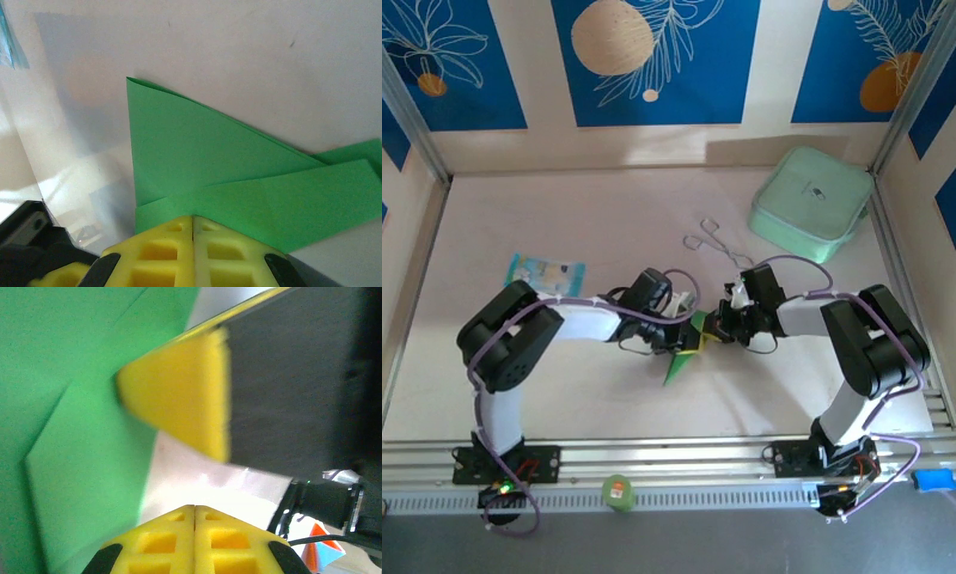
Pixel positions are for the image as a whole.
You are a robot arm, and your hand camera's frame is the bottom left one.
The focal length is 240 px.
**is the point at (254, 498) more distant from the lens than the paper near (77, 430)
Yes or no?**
Yes.

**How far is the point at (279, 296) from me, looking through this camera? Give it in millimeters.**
Estimated at 49 mm.

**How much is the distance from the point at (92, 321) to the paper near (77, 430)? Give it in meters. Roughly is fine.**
Best guess: 0.03 m.

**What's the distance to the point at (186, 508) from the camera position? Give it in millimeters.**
The camera is 86 mm from the point at (186, 508).

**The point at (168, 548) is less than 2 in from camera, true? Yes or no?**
No.

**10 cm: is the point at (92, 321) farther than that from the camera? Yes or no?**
No.

